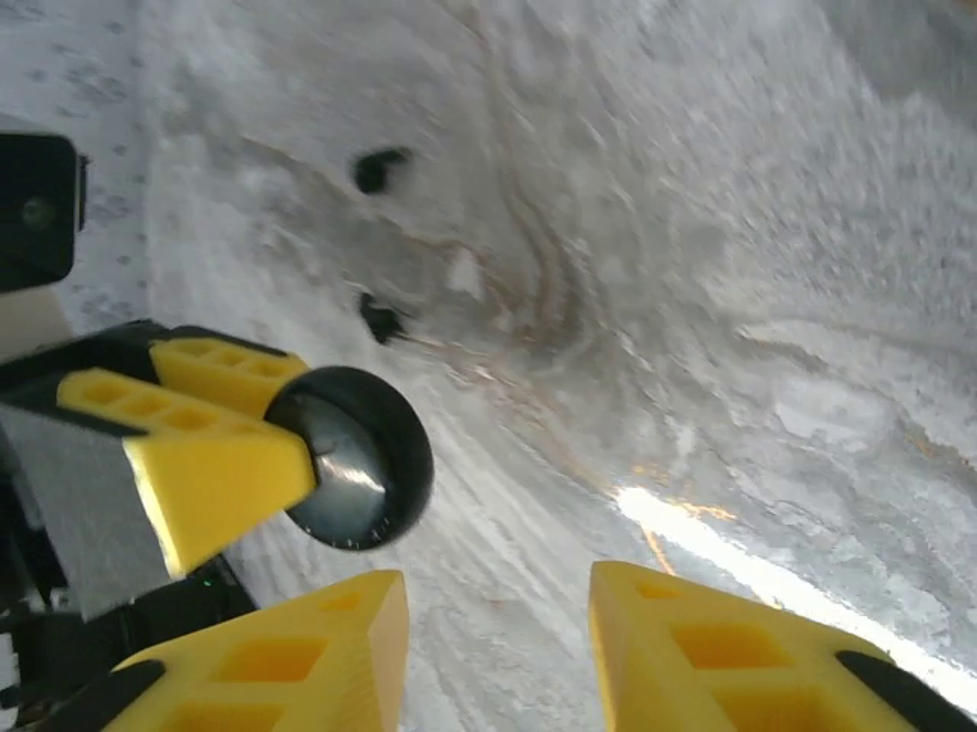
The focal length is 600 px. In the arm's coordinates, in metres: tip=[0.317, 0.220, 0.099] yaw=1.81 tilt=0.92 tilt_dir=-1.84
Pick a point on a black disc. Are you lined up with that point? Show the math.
Black disc: pixel (364, 435)
Going straight down, the gripper lands at: (749, 493)
Error right in the image ~ -0.054 m
Error up in the image ~ 0.017 m
Image right, in the arm's axes = (cos(yaw), sin(yaw)) = (cos(1.81), sin(1.81)) = (-0.237, 0.972)
Image up, in the arm's axes = (-sin(yaw), cos(yaw)) = (-0.972, -0.237)
Move = error right * image right + error up * image up = -0.054 * (-0.237, 0.972) + 0.017 * (-0.972, -0.237) = (-0.004, -0.057) m
Goal = tip + move = (0.317, 0.220) + (-0.004, -0.057) = (0.313, 0.163) m
Distance to move = sqrt((-0.004)**2 + (-0.057)**2) = 0.057 m
Lined up (within 0.02 m)? 0.057 >= 0.02, so no
